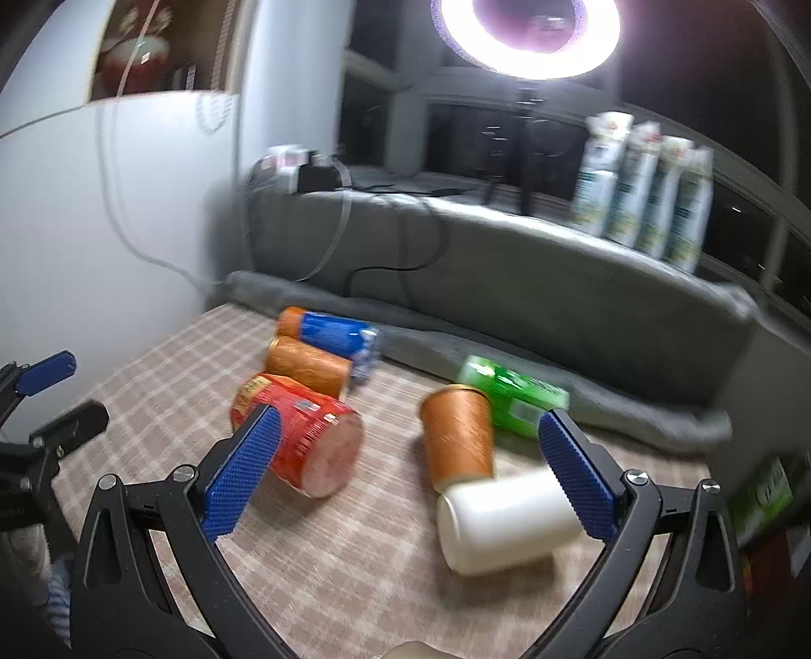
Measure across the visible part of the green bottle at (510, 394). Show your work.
Physical size ~ 5.9 cm
Edge pixels: (498, 427), (519, 373)
Size in pixels = sqrt((519 - 498)**2 + (427 - 373)**2) = 58 px
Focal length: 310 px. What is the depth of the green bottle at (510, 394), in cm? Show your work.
Distance = focal length * physical size / size in pixels = 310 * 5.9 / 58 = 31.5 cm
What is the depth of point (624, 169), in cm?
37.8
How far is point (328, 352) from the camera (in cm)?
35.0
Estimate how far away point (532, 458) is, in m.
0.28
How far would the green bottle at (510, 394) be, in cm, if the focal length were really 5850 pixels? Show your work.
Distance = focal length * physical size / size in pixels = 5850 * 5.9 / 58 = 595.1 cm
